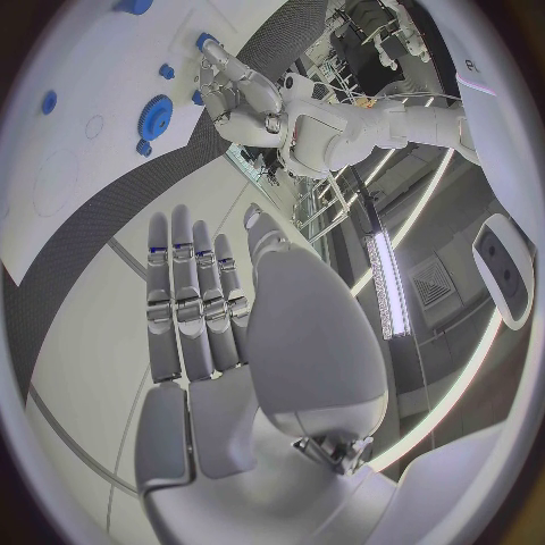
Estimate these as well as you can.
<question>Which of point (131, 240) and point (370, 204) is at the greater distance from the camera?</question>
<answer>point (131, 240)</answer>
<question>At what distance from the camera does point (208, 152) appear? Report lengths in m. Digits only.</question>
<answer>0.482</answer>
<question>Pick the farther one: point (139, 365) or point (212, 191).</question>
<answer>point (212, 191)</answer>
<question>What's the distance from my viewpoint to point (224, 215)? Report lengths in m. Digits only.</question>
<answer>1.246</answer>
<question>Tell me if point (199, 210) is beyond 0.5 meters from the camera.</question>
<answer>Yes.</answer>
